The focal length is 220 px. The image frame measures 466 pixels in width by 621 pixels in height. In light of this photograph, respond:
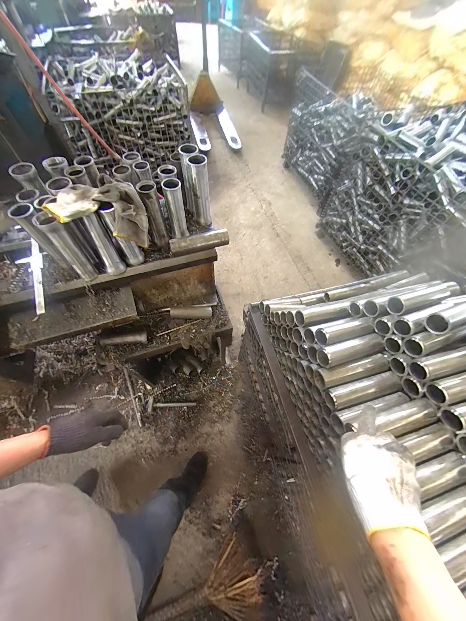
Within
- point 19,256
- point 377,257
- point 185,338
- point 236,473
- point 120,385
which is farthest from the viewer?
point 377,257

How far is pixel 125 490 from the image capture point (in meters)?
1.08

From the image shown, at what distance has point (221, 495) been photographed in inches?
42.58

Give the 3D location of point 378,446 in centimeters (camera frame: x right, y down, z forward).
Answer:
(20.1, 18.9, 31.1)

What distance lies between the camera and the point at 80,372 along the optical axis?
129.2 cm

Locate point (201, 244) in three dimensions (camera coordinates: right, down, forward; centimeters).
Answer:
(-9.8, -20.7, 70.4)

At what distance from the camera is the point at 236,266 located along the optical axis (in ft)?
5.99

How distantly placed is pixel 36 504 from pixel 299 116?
9.160 feet

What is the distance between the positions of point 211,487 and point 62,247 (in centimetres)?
120.2

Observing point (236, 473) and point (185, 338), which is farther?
point (236, 473)

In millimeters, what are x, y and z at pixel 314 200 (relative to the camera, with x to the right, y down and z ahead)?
(765, -1032, 2096)

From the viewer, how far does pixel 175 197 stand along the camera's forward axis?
60.7cm

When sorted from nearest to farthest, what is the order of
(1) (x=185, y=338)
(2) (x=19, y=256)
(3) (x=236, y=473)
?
(2) (x=19, y=256), (1) (x=185, y=338), (3) (x=236, y=473)

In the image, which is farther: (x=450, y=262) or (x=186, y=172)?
(x=450, y=262)

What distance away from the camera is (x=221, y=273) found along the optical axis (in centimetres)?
176.0

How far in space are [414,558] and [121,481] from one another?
50.53 inches

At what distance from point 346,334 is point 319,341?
6.6cm

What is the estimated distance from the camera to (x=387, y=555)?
0.23m

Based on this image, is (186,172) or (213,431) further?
(213,431)

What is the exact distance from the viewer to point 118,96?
1496mm

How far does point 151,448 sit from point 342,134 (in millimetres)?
2444

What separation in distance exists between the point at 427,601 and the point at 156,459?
4.026 feet

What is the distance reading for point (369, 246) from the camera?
149.5cm
